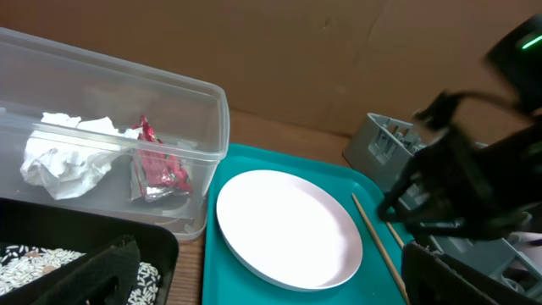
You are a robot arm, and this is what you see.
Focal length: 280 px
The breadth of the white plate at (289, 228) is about 181 mm.
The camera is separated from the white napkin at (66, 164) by 244 mm.
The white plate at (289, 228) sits 349 mm from the camera.
